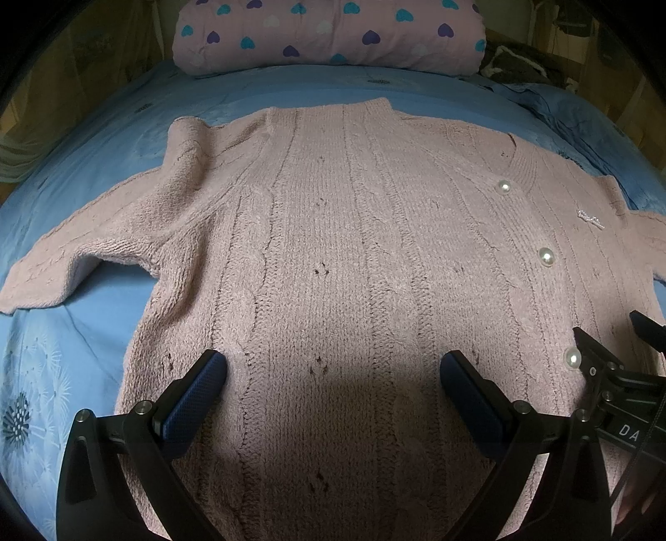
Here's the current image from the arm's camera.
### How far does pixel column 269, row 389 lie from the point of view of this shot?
About 3.8 inches from the camera.

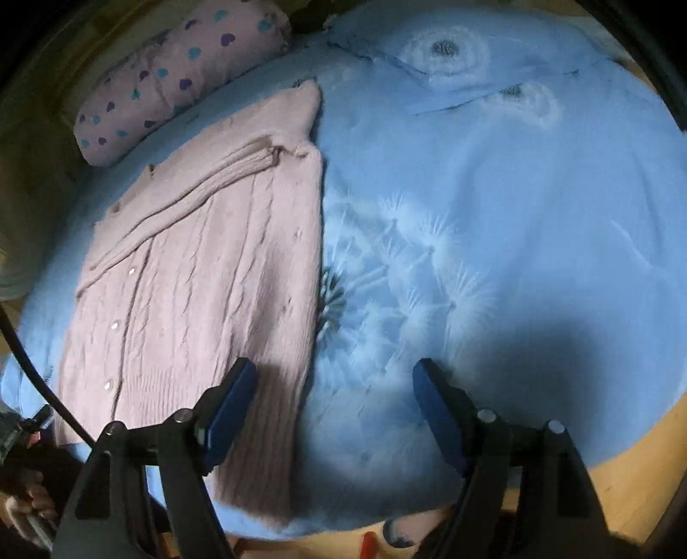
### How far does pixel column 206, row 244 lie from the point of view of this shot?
About 8.1 inches from the camera.

